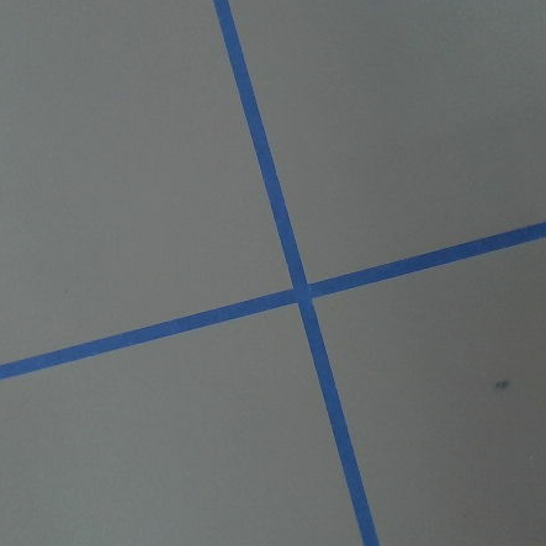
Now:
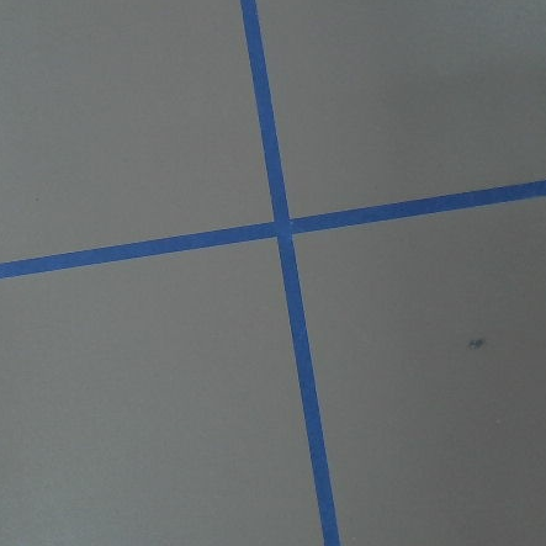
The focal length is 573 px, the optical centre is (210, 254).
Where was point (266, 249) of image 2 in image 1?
[289, 316]
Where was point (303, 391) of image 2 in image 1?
[340, 448]
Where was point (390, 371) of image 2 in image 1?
[421, 421]
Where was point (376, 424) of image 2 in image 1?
[414, 473]
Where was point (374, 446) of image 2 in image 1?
[414, 495]
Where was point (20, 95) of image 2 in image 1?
[37, 193]
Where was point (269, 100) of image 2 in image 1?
[274, 172]
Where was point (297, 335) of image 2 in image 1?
[328, 395]
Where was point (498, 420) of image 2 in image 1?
[532, 457]
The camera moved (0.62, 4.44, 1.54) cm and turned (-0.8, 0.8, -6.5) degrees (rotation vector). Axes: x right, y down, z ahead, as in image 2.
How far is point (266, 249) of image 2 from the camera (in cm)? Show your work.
In image 1: (289, 316)
Lens distortion: small
With the camera's turn undone = (289, 316) rotated by (0.8, -0.8, 6.5) degrees = (274, 316)
Parallax in y = 316 - 249 = 67 px
Pixels from centre = 316 - 254 = 62 px
Depth = (focal length · move down - pixels from centre · move ahead) / parallax = (573 · 4.44 - 62 · 1.54) / 67 = (2544.12 - 95.48) / 67 = 2448.64 / 67 = 36.5 cm
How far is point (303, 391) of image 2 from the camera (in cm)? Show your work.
In image 1: (340, 448)
Lens distortion: small
With the camera's turn undone = (340, 448) rotated by (0.8, -0.8, 6.5) degrees = (309, 452)
Parallax in y = 452 - 391 = 61 px
Pixels from centre = 452 - 254 = 198 px
Depth = (focal length · move down - pixels from centre · move ahead) / parallax = (573 · 4.44 - 198 · 1.54) / 61 = (2544.12 - 304.92) / 61 = 2239.2 / 61 = 36.7 cm
